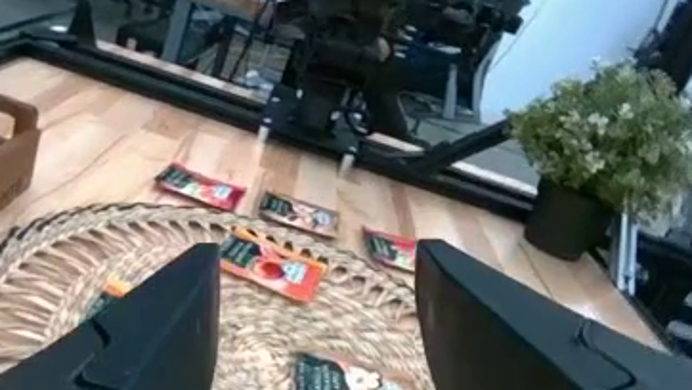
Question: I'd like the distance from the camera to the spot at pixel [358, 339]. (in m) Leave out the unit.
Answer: 0.417

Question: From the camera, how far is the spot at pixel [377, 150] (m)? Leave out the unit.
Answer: 0.762

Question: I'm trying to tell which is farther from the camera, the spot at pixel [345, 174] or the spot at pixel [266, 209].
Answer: spot at pixel [345, 174]

